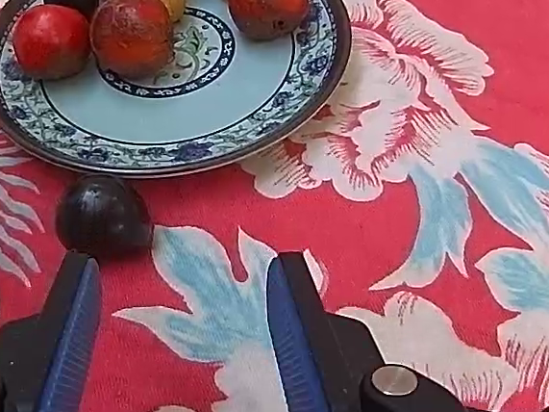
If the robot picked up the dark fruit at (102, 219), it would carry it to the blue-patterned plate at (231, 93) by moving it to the right in the frame.
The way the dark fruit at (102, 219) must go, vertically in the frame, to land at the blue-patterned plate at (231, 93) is up.
